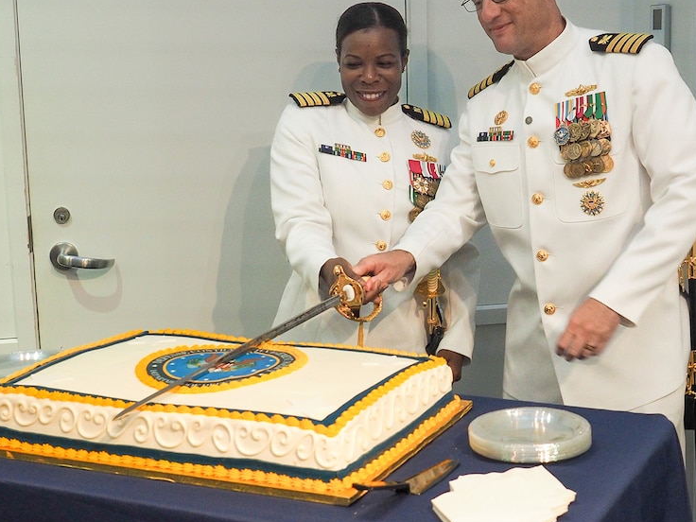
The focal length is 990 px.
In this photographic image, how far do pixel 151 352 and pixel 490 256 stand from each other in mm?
1483

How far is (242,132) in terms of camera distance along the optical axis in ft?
9.67

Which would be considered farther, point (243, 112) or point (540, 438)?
point (243, 112)

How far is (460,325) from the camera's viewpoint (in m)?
2.40

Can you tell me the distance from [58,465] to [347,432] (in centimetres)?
48

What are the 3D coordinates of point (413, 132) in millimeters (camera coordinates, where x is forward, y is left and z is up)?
(2484, -165, 322)

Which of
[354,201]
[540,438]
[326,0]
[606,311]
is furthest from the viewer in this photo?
[326,0]

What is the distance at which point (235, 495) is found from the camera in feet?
4.62

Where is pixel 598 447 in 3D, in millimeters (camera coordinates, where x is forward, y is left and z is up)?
(1529, -389, -290)

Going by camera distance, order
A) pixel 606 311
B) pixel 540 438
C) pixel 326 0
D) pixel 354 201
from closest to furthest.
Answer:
pixel 540 438 → pixel 606 311 → pixel 354 201 → pixel 326 0

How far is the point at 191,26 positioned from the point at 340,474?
184cm

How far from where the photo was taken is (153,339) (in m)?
1.95

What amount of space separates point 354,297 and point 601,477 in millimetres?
695

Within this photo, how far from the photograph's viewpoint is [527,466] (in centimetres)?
146

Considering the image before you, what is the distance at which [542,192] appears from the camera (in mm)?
2167

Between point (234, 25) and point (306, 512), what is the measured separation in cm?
189

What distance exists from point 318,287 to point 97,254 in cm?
98

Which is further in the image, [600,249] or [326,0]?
[326,0]

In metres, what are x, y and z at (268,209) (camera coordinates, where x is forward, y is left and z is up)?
(2.99, 0.24, 0.15)

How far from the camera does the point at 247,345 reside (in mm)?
1778

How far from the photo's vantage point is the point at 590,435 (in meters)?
1.51

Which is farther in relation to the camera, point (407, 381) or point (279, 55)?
point (279, 55)

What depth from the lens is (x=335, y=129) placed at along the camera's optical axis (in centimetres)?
245
